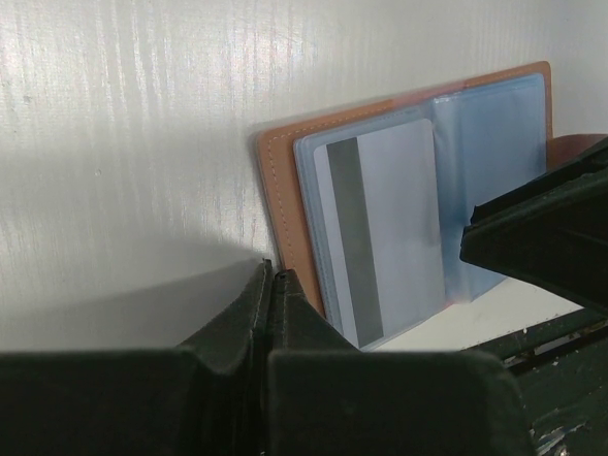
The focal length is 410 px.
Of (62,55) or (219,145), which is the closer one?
(62,55)

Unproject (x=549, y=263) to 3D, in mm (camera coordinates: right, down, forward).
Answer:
(86, 12, 141)

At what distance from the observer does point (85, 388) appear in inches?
1.22

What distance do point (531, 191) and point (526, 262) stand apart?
32 mm

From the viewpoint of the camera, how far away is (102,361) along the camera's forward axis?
3.3 cm

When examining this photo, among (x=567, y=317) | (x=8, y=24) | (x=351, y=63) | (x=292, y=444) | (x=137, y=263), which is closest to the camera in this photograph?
(x=292, y=444)

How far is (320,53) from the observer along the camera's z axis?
142 millimetres

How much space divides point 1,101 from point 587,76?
10.39 inches

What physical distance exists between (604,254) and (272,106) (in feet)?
0.389

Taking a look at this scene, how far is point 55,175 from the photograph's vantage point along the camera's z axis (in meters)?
0.112

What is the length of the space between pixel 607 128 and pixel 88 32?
0.270 metres

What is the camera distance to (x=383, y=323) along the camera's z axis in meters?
0.170

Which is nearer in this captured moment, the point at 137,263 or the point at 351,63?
the point at 137,263

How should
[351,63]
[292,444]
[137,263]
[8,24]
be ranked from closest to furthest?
1. [292,444]
2. [8,24]
3. [137,263]
4. [351,63]

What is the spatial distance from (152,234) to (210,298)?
0.030 metres

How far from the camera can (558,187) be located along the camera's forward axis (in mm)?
152

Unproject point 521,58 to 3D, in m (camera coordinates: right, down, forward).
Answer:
(0.103, -0.081, 0.191)

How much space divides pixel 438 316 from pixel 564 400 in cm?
16.4

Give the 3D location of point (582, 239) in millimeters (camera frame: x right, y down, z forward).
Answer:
(91, 4, 132)

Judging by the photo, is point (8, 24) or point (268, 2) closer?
point (8, 24)

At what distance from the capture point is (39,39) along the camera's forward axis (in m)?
0.104

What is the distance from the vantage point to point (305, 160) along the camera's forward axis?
139 mm

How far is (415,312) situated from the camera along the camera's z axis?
0.584ft
